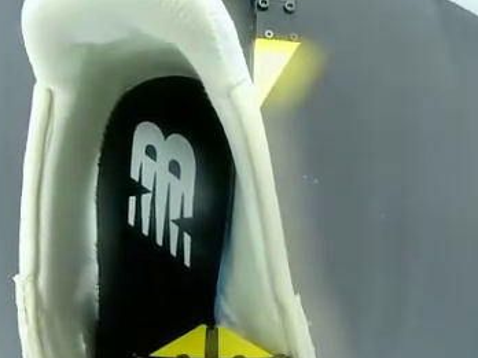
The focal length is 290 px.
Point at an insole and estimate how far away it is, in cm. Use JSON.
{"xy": [165, 177], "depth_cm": 11.9}
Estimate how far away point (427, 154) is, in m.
0.16
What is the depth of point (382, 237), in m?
0.17
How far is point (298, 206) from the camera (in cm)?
16.0
